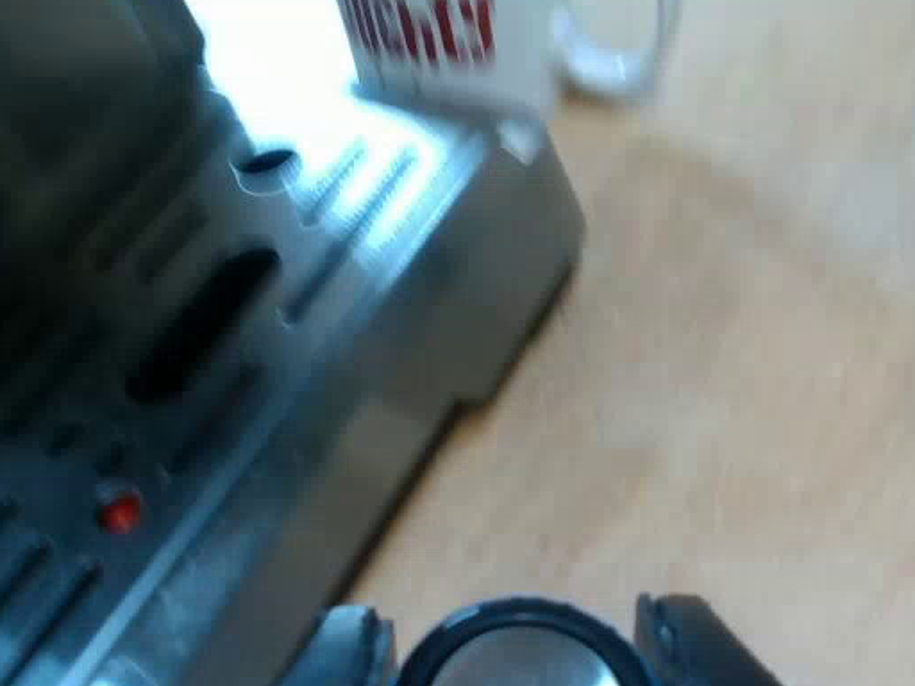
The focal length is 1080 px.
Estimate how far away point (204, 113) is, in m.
0.328
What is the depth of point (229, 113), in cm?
32.6
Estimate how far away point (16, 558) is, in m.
0.239
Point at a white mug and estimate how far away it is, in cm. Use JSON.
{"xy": [506, 49], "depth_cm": 36.3}
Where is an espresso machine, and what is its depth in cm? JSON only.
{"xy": [195, 329], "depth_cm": 28.1}
